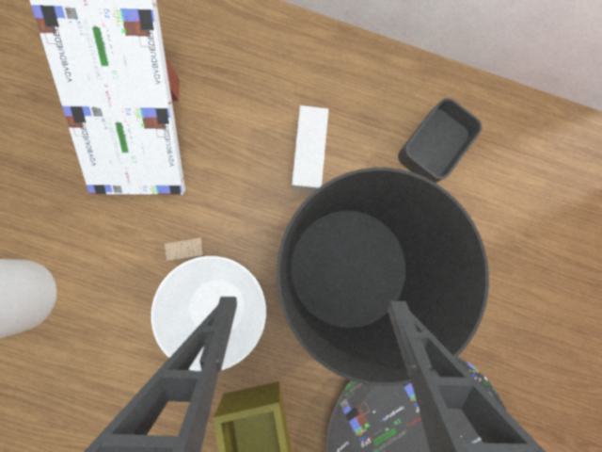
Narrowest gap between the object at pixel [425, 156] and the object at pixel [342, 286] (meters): 0.084 m
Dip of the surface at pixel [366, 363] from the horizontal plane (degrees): 85°
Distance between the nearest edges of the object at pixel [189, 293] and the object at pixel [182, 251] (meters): 0.024 m
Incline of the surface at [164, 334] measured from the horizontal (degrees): 62°
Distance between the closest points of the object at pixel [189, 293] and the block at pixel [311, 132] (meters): 0.126 m
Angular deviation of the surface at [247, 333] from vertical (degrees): 33°
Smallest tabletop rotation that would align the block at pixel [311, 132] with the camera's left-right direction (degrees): 84°
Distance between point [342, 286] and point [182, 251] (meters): 0.233 m
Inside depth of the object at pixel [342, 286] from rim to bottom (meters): 0.160 m
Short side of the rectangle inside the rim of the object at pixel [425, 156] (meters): 0.069 m
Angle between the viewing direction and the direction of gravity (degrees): 7°
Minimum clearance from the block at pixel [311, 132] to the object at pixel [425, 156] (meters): 0.118 m
